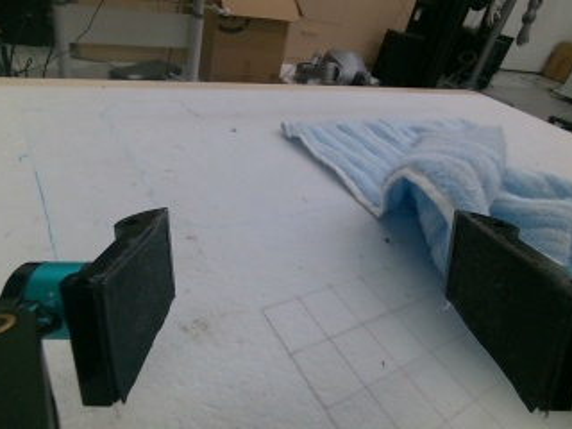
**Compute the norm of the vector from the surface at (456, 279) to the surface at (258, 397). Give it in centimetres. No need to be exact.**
About 8 centimetres, straight-line.

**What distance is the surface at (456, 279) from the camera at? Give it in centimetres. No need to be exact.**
10 centimetres or so.

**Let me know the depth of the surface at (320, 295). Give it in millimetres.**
I'd say 185 millimetres.

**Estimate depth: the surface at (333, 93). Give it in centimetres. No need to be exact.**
About 46 centimetres from the camera.

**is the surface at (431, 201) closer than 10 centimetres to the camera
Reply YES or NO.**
NO

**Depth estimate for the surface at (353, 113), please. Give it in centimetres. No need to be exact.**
42 centimetres, roughly.

